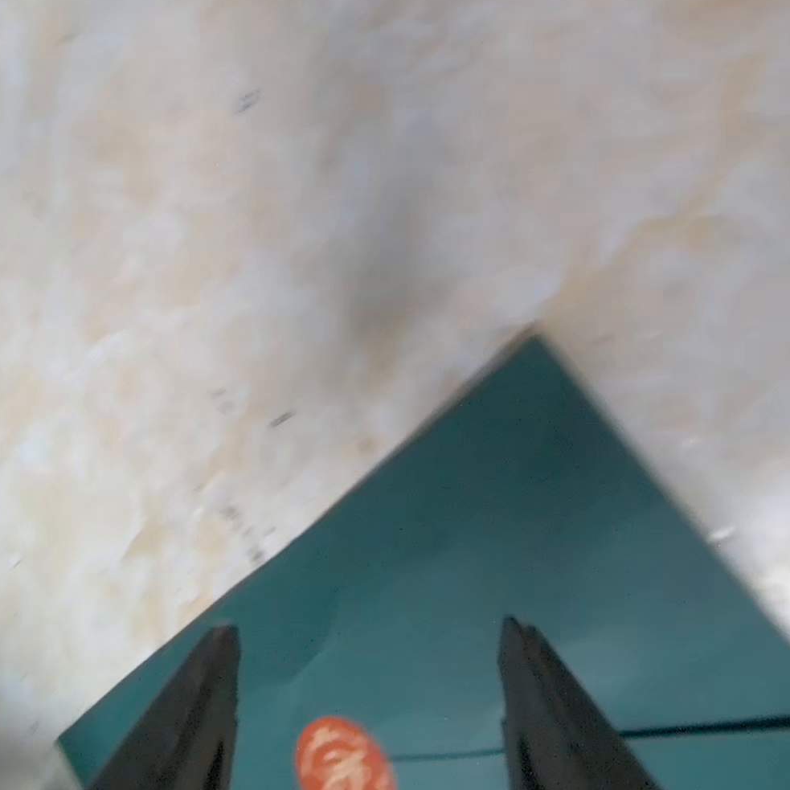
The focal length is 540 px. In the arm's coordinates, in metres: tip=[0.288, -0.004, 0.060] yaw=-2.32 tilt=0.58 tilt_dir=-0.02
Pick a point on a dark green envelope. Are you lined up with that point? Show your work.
Dark green envelope: at (513, 516)
Going straight down, the gripper lands at: (432, 547)
Gap right in the image ≈ 0.020 m
Gap up in the image ≈ 0.011 m
Image right, in the arm's axes = (cos(yaw), sin(yaw)) = (cos(-2.32), sin(-2.32)) = (-0.681, -0.732)
Image up, in the arm's axes = (-sin(yaw), cos(yaw)) = (0.732, -0.681)
Move = gap right × image right + gap up × image up = 0.020 × (-0.681, -0.732) + 0.011 × (0.732, -0.681) = (-0.006, -0.022) m
Target = tip + move = (0.288, -0.004) + (-0.006, -0.022) = (0.282, -0.026) m
Length of the move = √((-0.006)² + (-0.022)²) = 0.023 m
Lined up (within 0.02 m)? 0.023 ≥ 0.02, so no
